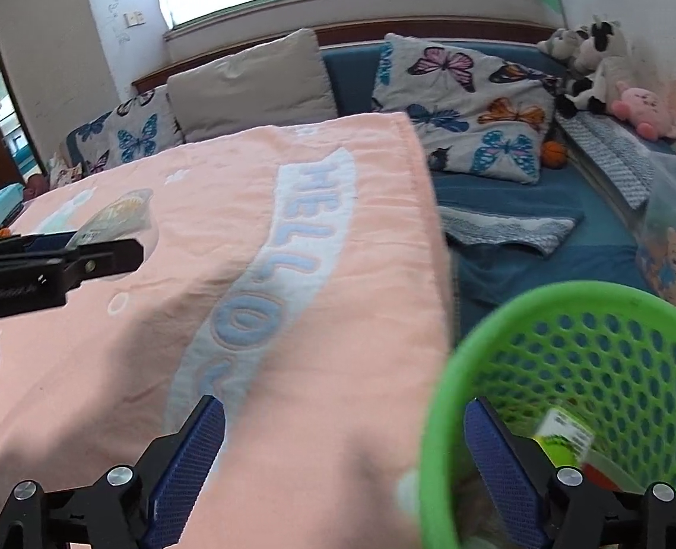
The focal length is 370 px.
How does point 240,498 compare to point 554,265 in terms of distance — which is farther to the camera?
point 554,265

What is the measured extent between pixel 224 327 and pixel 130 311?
4.16 inches

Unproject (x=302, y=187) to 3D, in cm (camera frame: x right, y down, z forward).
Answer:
(-3.9, -9.6, 39.6)

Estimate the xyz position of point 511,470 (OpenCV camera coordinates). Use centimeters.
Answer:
(4.3, 4.8, 7.4)

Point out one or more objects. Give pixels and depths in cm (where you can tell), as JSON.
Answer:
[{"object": "green mesh basket", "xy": [608, 301]}, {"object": "green-and-white carton", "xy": [564, 431], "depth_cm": 24.7}]

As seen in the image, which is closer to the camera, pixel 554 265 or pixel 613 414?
pixel 613 414

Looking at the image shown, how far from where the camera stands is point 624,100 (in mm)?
714

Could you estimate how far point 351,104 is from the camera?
1.179 meters

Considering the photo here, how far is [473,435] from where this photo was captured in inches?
4.07

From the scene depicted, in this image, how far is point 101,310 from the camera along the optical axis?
295 millimetres

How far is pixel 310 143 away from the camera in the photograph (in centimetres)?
49.3

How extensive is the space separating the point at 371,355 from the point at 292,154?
34.5 cm

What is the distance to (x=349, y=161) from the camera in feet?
1.402

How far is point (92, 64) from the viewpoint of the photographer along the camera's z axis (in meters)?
1.253

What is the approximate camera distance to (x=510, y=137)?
0.941m

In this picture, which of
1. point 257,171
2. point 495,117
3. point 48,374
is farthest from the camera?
point 495,117

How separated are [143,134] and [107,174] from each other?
2.456ft

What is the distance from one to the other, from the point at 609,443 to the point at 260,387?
339mm
